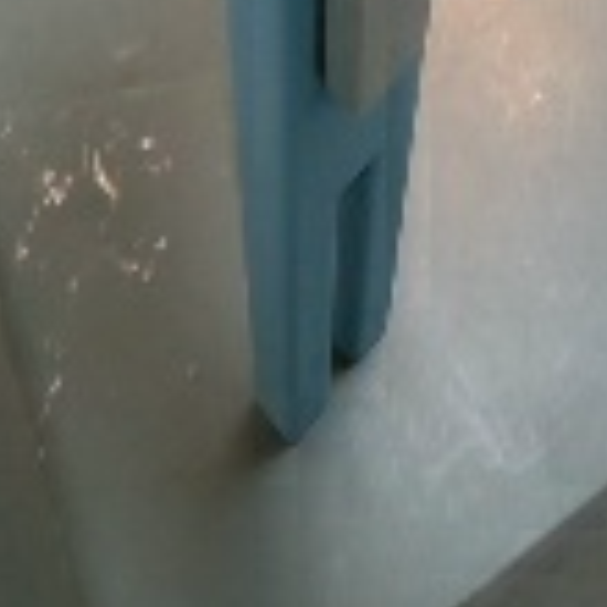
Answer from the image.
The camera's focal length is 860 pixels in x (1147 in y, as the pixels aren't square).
Prompt: How far away from the viewer does the surface at (102, 521) sit (centimeters)?
Response: About 22.7 centimeters

Prompt: Depth to the surface at (30, 317), please. I need it in centimeters.
Response: About 24.5 centimeters

Prompt: The surface at (328, 162): more than 20 centimeters from the lens or not? (yes/no)
Response: No

Prompt: how far away is the surface at (344, 256) from the camera in this shot
I need it in centimeters.
Response: About 21.6 centimeters

